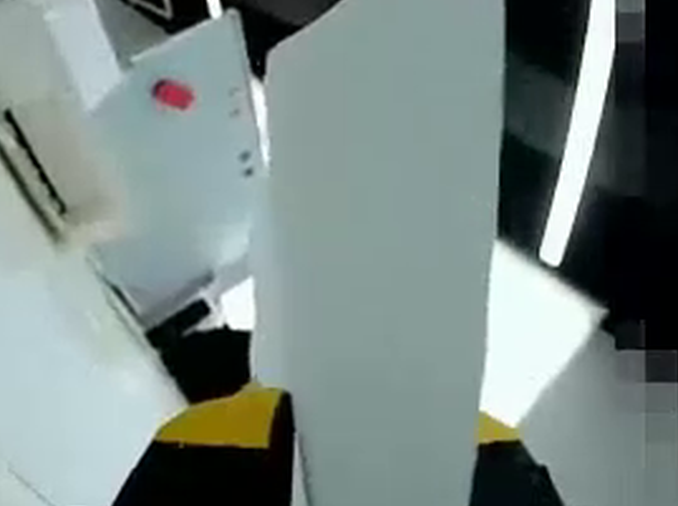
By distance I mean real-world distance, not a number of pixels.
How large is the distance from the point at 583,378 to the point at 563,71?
161.6cm

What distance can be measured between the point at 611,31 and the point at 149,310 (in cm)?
191.9

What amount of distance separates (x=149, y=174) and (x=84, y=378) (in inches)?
40.61

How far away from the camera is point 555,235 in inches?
102.48

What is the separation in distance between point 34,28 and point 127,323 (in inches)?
27.58

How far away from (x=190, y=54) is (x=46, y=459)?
1.15 m

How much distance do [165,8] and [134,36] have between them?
0.46 m

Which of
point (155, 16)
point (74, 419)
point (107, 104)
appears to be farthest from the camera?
point (155, 16)

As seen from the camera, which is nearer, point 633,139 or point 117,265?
point 117,265

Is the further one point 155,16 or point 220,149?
point 155,16

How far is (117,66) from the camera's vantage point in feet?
3.40

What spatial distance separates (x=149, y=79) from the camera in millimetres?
1143

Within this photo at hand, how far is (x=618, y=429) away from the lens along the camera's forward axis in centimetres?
239.4

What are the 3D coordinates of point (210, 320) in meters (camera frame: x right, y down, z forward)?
(-0.403, 0.224, 1.656)

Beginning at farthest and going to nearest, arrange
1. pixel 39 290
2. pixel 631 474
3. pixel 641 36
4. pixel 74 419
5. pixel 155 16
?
pixel 155 16
pixel 631 474
pixel 641 36
pixel 39 290
pixel 74 419

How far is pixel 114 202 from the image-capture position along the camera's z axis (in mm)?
861

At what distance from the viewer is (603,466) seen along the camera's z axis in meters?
2.29

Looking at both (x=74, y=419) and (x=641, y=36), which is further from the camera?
(x=641, y=36)

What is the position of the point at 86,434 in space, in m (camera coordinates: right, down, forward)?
(-0.153, 0.120, 0.293)

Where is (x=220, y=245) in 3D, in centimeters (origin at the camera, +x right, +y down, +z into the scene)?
(-38.4, -1.9, 170.9)

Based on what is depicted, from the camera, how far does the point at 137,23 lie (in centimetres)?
531.9

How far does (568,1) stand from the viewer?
204.5 cm

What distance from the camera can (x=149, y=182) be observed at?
1343 millimetres
